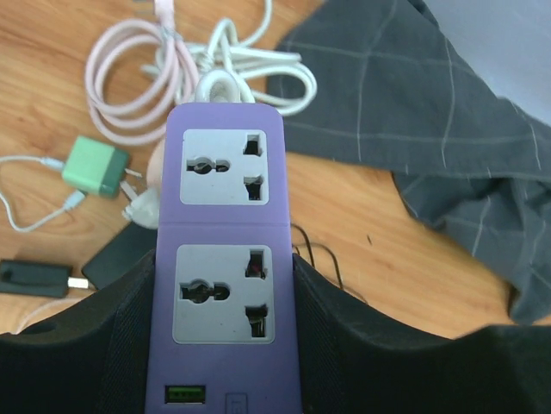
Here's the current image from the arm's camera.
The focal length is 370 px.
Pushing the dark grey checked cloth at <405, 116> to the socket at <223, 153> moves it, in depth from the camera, closer
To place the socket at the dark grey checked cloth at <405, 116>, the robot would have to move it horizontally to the right in the image.
